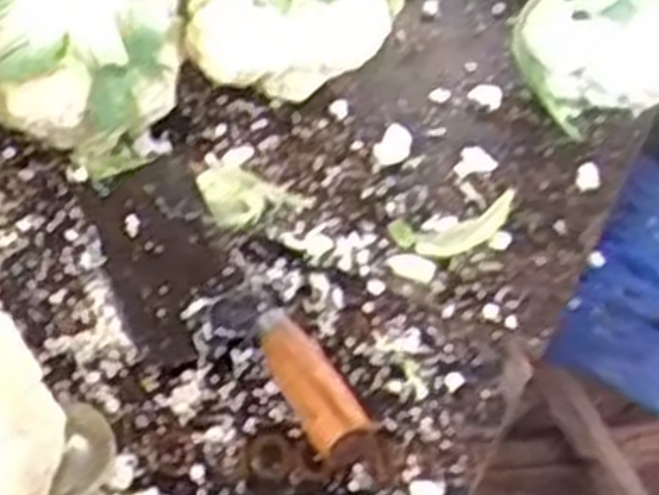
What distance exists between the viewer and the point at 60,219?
0.787 meters

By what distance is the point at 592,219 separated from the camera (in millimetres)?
885

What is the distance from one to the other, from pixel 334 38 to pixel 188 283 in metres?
0.252

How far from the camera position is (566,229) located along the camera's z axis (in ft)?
2.835

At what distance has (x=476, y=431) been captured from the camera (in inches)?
27.08

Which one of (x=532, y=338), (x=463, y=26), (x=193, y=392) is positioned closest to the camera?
(x=193, y=392)

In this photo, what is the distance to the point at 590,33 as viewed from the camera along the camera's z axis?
96.7 cm

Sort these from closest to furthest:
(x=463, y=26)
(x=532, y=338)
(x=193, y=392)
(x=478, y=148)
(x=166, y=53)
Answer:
1. (x=193, y=392)
2. (x=532, y=338)
3. (x=166, y=53)
4. (x=478, y=148)
5. (x=463, y=26)

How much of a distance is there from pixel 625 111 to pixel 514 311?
0.284 metres

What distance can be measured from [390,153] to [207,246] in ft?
0.666

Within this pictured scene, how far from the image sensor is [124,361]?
0.693 meters

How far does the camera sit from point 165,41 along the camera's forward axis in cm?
85.0

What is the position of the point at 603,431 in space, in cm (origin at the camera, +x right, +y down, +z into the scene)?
(22.2, 14.9, 97.1)

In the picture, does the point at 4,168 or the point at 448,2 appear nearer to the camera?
the point at 4,168

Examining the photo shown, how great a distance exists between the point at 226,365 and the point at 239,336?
1.9cm

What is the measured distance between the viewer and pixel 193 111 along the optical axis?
3.051ft

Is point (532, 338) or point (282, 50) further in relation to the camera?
point (282, 50)

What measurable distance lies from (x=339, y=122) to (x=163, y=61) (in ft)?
0.575

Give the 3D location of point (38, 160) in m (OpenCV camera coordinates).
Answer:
(-0.208, -0.062, 0.835)

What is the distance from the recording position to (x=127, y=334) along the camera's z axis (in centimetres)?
70.7

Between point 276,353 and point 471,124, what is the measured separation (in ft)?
1.203

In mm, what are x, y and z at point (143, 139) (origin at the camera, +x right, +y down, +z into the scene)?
(-138, -79, 867)

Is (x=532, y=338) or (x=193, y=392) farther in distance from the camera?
(x=532, y=338)
